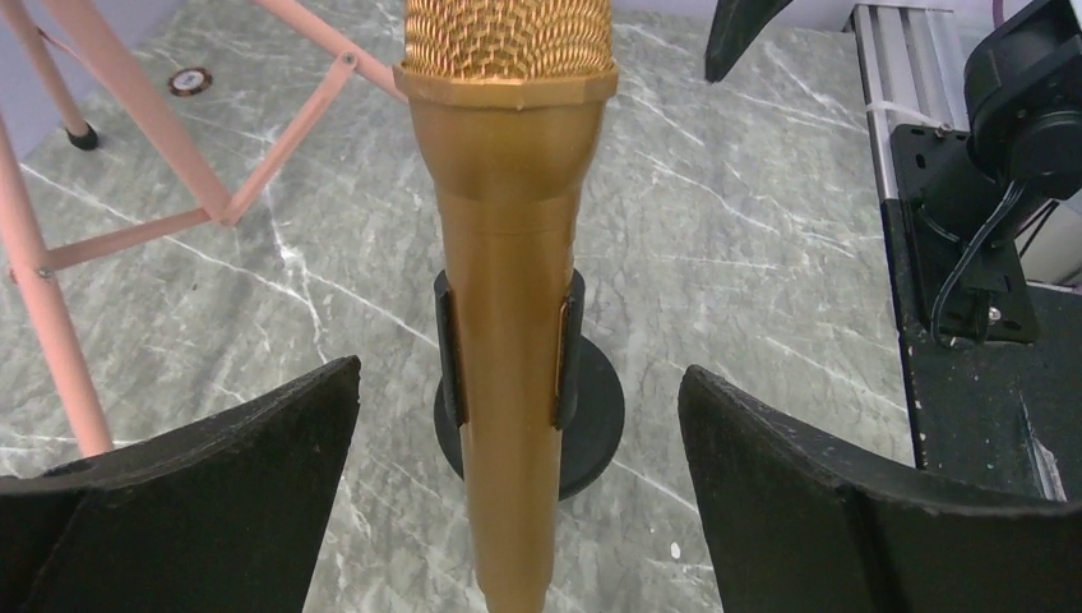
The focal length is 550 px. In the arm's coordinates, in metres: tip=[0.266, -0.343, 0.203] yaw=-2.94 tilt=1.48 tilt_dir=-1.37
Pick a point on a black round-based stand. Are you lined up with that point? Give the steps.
Black round-based stand: pixel (591, 434)
Where the gripper would land, going straight down: (517, 374)
Error right in the image ~ 0.029 m
Error up in the image ~ 0.051 m, after correcting for the viewing angle (in raw pixels, the point is below the landing spot)
Image right, in the arm's axes = (cos(yaw), sin(yaw)) = (cos(-2.94), sin(-2.94)) = (-0.980, -0.200)
Image up, in the arm's axes = (-sin(yaw), cos(yaw)) = (0.200, -0.980)
Move = error right * image right + error up * image up = 0.029 * (-0.980, -0.200) + 0.051 * (0.200, -0.980) = (-0.018, -0.056) m
Goal = tip + move = (0.266, -0.343) + (-0.018, -0.056) = (0.248, -0.399) m
Length of the move = sqrt((-0.018)**2 + (-0.056)**2) = 0.059 m
Lined up (within 0.02 m)? 0.059 >= 0.02, so no
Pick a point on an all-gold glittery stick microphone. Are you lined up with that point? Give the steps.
All-gold glittery stick microphone: pixel (505, 73)
Where the gripper would land, going straight down: (517, 374)
Error right in the image ~ 0.003 m
Error up in the image ~ 0.025 m
Image right, in the arm's axes = (cos(yaw), sin(yaw)) = (cos(-2.94), sin(-2.94)) = (-0.980, -0.200)
Image up, in the arm's axes = (-sin(yaw), cos(yaw)) = (0.200, -0.980)
Move = error right * image right + error up * image up = 0.003 * (-0.980, -0.200) + 0.025 * (0.200, -0.980) = (0.002, -0.025) m
Goal = tip + move = (0.266, -0.343) + (0.002, -0.025) = (0.268, -0.368) m
Length of the move = sqrt(0.002**2 + (-0.025)**2) = 0.025 m
Lined up (within 0.02 m)? 0.025 >= 0.02, so no
